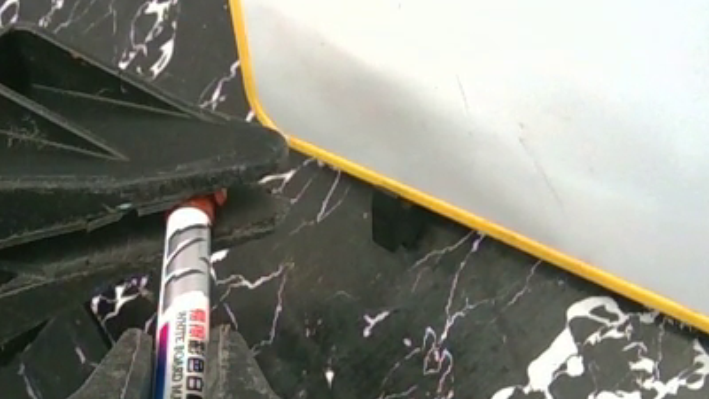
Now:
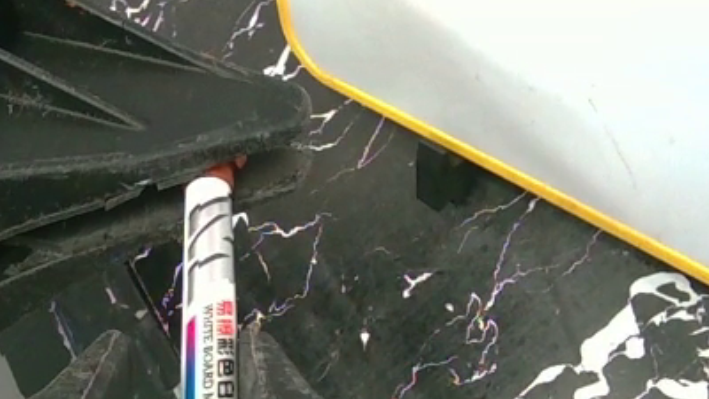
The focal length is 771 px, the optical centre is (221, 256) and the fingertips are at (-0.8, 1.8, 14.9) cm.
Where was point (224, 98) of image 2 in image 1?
[204, 138]
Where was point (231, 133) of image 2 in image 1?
[209, 165]
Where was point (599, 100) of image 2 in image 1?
[528, 136]
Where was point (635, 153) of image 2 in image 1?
[561, 181]
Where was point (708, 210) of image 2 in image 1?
[624, 227]
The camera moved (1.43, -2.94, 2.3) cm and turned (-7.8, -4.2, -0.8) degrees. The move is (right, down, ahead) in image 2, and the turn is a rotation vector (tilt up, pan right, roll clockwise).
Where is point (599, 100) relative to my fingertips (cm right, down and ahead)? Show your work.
Match in image 1: (528, 136)
Lens distortion: small
Corrected for the turn = (528, 136) rotated by (7.8, 4.2, 0.8) degrees = (609, 24)
Disparity in y = 24 − 100 = -76 px
Pixels from centre = 24 − 256 = -232 px
Depth = (focal length × move down − pixels from centre × move ahead) ÷ disparity = (771 × (-2.94) − (-232) × 2.3) ÷ (-76) = (-2266.74 − (-533.6)) ÷ (-76) = -1733.14 ÷ (-76) = 22.8 cm
Right of the camera = (x − centre x) × depth ÷ focal length = (599 − 221) × 22.8 ÷ 771 = 11.2 cm
Down from the camera = (y − centre y) × depth ÷ focal length = (100 − 256) × 22.8 ÷ 771 = -4.6 cm
Offset = (right, down, depth) − fingertips = (11.2, -4.6, 22.8) − (-0.8, 1.8, 14.9) = (12.0, -6.4, 7.9) cm
If I closed now, would that point be between the fingertips? no
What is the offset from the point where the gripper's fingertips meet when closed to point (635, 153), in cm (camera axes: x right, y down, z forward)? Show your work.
Match in image 1: (561, 181)
Lens distortion: small
Corrected for the turn = (561, 181) rotated by (7.8, 4.2, 0.8) degrees = (642, 74)
Disparity in y = 74 − 153 = -79 px
Pixels from centre = 74 − 256 = -182 px
Depth = (focal length × move down − pixels from centre × move ahead) ÷ disparity = (771 × (-2.94) − (-182) × 2.3) ÷ (-79) = (-2266.74 − (-418.6)) ÷ (-79) = -1848.14 ÷ (-79) = 23.4 cm
Right of the camera ≈ 12.7 cm
Down from the camera ≈ -3.2 cm
Offset = (right, down, depth) − fingertips = (12.7, -3.2, 23.4) − (-0.8, 1.8, 14.9) = (13.5, -5.0, 8.5) cm
If I closed now, would that point be between the fingertips? no
